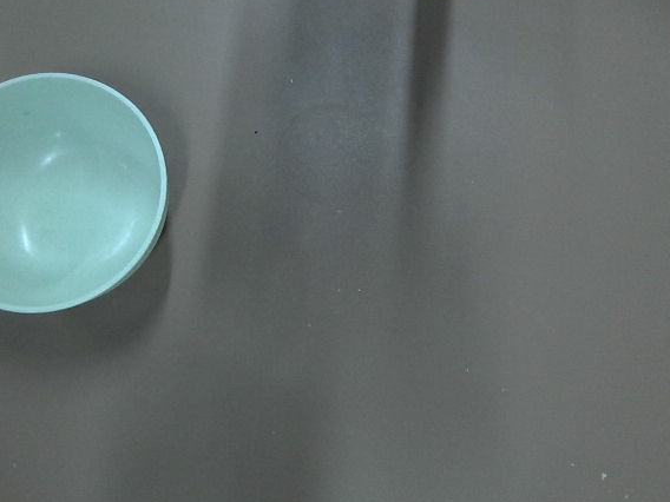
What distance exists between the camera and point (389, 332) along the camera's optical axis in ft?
1.119

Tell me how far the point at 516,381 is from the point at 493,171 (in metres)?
0.135

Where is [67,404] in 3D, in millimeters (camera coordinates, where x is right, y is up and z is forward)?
(-162, -93, 327)

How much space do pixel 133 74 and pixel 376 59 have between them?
0.166m

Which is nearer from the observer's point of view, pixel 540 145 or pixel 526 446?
pixel 526 446

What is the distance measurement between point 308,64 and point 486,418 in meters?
0.258

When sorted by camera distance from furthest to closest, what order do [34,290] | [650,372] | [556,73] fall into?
[556,73] → [650,372] → [34,290]

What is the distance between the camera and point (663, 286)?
35.2cm

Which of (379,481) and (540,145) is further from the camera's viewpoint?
(540,145)

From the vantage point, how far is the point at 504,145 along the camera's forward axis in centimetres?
36.6

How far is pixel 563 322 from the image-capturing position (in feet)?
1.135

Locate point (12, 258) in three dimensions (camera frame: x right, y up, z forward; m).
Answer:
(-0.198, -0.005, 0.330)

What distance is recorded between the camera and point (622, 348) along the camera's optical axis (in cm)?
34.4

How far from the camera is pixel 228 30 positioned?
37.5 centimetres

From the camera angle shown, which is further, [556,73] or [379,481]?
[556,73]

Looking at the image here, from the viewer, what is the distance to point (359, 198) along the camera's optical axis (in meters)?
0.356

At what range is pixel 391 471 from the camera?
1.070 ft

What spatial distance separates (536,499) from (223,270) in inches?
9.20

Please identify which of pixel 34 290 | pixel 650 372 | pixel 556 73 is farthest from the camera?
pixel 556 73

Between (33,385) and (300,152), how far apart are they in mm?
220

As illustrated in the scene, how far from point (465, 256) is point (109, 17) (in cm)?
29.3

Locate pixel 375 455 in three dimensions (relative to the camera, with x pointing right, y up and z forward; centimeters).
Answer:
(2.4, -12.3, 32.7)

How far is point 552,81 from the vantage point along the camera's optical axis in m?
0.375
